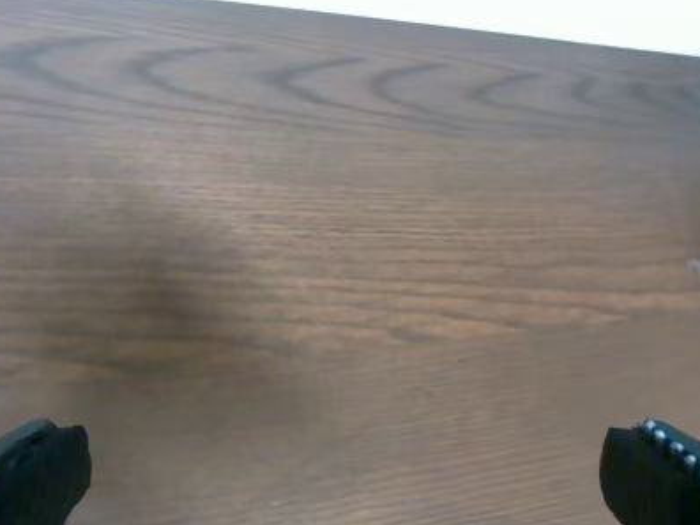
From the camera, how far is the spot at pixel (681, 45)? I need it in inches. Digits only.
28.1
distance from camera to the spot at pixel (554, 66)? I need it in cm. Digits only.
62.1
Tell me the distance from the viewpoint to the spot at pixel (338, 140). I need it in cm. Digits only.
46.6
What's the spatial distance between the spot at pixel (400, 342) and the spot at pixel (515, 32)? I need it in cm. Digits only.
42.3
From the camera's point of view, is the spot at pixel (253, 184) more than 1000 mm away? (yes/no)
no
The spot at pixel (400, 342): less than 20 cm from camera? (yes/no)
no
